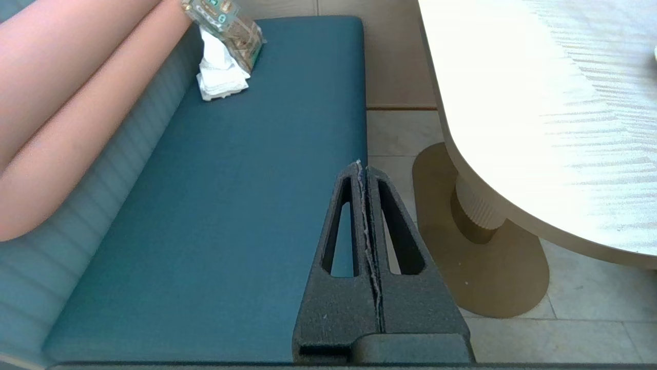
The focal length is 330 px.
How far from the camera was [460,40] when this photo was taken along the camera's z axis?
0.490m

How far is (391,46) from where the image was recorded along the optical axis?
1326 mm

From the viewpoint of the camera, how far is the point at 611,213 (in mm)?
284

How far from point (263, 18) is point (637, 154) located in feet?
4.095

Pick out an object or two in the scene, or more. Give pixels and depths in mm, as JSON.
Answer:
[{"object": "table", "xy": [539, 103], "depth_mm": 388}]

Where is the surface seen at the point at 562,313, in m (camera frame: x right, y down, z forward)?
(0.656, 0.354, 0.930)

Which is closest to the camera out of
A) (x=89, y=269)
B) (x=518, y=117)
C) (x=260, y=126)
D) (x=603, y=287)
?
(x=518, y=117)

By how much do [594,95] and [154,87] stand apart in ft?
2.717

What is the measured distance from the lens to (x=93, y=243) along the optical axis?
58.9 cm

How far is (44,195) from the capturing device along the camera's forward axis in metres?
0.473

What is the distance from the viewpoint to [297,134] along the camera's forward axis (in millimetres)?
771

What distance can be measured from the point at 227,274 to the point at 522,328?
824mm

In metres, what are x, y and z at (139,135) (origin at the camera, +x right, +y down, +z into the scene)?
(-0.411, -0.112, 0.728)

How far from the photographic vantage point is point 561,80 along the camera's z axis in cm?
41.7

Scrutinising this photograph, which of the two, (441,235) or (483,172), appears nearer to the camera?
(483,172)

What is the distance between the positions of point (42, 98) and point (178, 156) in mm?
290

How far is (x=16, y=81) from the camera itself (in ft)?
1.412

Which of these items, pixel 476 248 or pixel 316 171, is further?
pixel 476 248
